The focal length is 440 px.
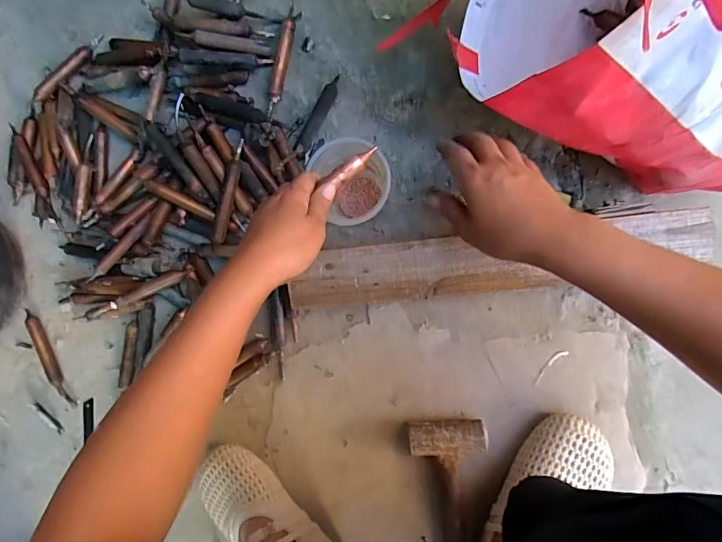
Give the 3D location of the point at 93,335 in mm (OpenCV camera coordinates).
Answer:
(-393, 95, 628)

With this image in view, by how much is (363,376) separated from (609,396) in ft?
0.993

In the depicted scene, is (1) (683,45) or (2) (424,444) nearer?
(1) (683,45)

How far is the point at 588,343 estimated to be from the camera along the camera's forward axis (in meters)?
0.563

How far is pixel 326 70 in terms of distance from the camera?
0.588 metres

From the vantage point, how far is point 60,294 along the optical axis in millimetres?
628

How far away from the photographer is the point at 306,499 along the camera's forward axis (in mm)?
599

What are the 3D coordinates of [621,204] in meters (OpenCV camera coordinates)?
(0.280, -0.072, 0.500)

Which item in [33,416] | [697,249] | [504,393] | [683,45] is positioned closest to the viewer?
[683,45]

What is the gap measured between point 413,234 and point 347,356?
181 mm

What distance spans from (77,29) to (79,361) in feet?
1.576

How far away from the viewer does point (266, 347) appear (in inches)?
23.56

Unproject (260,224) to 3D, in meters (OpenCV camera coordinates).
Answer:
(-0.082, -0.038, 0.357)

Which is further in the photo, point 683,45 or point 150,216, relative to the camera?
point 150,216

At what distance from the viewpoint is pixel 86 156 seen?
1.987ft

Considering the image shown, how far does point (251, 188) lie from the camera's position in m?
0.572

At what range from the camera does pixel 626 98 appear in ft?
1.260

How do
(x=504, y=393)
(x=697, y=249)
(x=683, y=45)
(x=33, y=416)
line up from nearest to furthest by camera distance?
(x=683, y=45), (x=697, y=249), (x=504, y=393), (x=33, y=416)

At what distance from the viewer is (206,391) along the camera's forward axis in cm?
29.9

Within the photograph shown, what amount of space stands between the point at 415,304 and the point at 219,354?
1.045 ft

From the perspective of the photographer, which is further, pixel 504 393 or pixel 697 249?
pixel 504 393

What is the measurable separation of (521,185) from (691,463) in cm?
47.1

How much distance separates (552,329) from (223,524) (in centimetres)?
48.3
